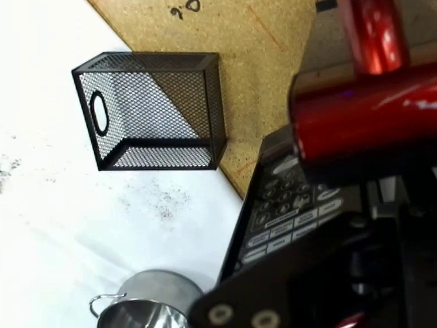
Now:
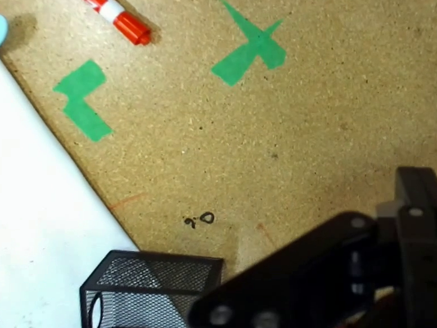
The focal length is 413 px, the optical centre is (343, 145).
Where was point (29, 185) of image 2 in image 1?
out of view
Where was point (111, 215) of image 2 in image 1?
[95, 11]
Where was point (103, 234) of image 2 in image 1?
[93, 35]
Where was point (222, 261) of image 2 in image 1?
[217, 56]
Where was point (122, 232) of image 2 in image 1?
[112, 32]
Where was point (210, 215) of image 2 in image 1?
[195, 2]
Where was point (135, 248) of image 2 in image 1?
[128, 49]
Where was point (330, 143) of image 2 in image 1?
out of view
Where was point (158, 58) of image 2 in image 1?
out of view
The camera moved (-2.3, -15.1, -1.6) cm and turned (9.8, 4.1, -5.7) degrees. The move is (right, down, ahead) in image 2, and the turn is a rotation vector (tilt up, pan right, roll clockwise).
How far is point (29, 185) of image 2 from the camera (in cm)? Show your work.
Match in image 1: out of view, so can't triangulate
Estimated depth ~ 38.8 cm
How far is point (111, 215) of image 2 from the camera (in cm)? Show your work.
Match in image 1: (95, 11)
Lens distortion: small
Without the rotation = (95, 11) rotated by (-9.8, -4.1, 5.7) degrees = (77, 56)
Disparity in y = 56 - 215 = -159 px
Pixels from centre = 56 - 145 = -89 px
Depth = (focal length * move down - pixels from centre * move ahead) / disparity = (413 * (-15.1) - (-89) * (-1.6)) / (-159) = (-6236.3 - 142.4) / (-159) = -6378.7 / (-159) = 40.1 cm
